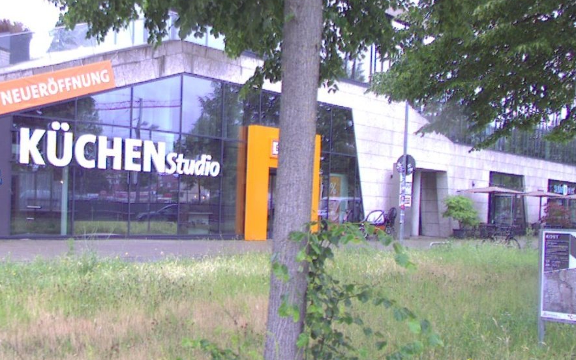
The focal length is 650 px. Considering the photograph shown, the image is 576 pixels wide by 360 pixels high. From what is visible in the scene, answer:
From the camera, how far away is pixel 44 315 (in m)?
6.09

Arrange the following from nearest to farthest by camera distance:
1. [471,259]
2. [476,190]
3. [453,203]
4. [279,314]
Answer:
[279,314], [471,259], [453,203], [476,190]

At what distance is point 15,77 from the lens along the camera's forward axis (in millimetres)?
16638

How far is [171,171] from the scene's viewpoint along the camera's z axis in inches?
811

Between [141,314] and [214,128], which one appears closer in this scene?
[141,314]

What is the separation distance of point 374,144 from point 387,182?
6.58ft

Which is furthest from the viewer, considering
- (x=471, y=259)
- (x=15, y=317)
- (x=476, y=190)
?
(x=476, y=190)

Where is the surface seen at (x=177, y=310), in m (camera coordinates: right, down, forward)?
(-1.15, 1.31, 6.67)

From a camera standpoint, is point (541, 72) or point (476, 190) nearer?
point (541, 72)

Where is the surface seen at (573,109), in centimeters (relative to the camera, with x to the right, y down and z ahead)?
(566, -135, 1481)

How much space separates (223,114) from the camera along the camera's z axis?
40838mm

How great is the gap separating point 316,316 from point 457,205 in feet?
97.6

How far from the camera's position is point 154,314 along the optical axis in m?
6.73

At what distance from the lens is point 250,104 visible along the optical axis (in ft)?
137

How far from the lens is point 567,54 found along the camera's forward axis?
13.0m

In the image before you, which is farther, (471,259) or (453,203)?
(453,203)

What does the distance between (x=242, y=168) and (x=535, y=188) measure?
92.9 ft

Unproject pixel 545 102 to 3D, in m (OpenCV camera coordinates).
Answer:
(4.94, -1.45, 14.27)

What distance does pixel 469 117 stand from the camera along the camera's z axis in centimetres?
1506

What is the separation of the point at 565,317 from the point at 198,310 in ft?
11.9

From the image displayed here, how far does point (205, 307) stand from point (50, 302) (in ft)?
5.73

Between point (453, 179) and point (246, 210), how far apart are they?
16.7 meters

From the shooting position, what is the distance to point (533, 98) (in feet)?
48.8
